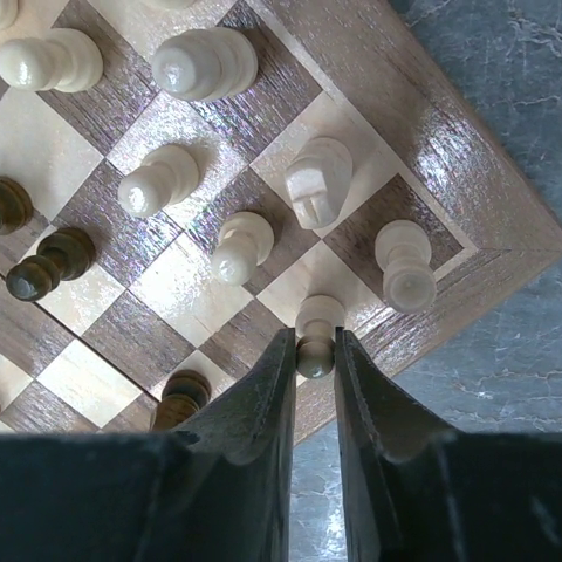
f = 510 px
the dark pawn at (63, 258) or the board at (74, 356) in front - The dark pawn
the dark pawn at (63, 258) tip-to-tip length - 2.9 centimetres
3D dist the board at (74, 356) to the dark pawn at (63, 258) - 4.7 centimetres
